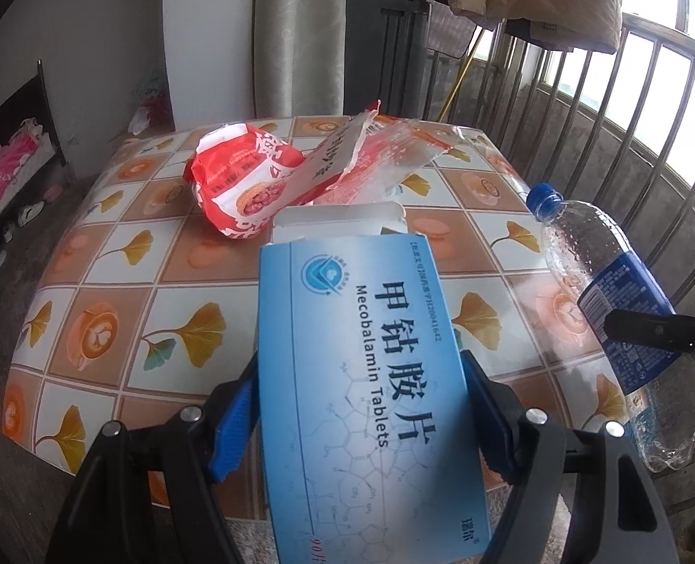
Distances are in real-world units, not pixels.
The spot at pixel 301,62 lies at a distance from the spot at pixel 288,423 of about 88.0 centimeters.
Comparing how far the spot at pixel 342,292 and the spot at pixel 380,39 are from the camera, the nearer is the spot at pixel 342,292.
Seen from the camera, the spot at pixel 288,423 lies at a depth of 8.5 centimeters.
The distance from the camera to the spot at pixel 283,291 comes out to 10.9 centimeters.
The spot at pixel 222,65 is at a depth of 62.7 centimeters.
The image puts the spot at pixel 301,62 at a depth of 65.7 centimeters.
